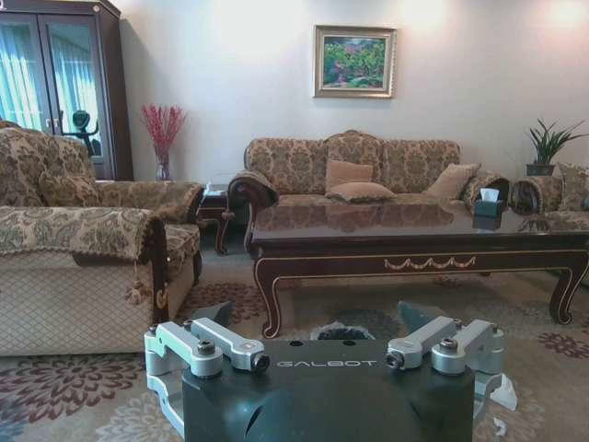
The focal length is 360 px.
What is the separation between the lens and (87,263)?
1350 mm

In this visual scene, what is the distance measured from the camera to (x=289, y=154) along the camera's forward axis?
341.1 centimetres

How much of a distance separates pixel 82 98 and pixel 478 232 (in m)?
3.269

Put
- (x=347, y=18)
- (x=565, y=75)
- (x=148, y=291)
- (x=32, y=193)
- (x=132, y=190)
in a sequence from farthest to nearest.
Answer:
(x=565, y=75)
(x=347, y=18)
(x=132, y=190)
(x=32, y=193)
(x=148, y=291)

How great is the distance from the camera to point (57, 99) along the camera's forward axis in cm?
308.5

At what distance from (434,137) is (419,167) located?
0.535 m

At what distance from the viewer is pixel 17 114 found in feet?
10.224

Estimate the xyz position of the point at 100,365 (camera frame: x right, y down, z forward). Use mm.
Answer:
(-839, 598, 1547)

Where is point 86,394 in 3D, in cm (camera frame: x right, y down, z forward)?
(-79.5, 64.1, 136.6)

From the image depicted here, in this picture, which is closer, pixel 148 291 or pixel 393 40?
pixel 148 291

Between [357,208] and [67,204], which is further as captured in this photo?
[357,208]

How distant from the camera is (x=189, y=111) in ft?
11.680

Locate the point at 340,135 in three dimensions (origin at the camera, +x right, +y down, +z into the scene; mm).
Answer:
(439, -883, 3558)

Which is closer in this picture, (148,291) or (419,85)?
(148,291)

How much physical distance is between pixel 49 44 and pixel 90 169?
64.01 inches

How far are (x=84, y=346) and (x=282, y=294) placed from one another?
1.112m

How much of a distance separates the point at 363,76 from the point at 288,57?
0.760m

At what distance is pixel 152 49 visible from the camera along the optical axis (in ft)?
11.197

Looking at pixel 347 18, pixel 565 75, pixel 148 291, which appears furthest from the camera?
pixel 565 75

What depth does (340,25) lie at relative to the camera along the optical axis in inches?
136.78

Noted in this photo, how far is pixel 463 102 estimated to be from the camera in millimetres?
3724

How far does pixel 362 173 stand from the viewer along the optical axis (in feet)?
11.188

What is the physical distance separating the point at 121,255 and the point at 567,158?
4.507 m
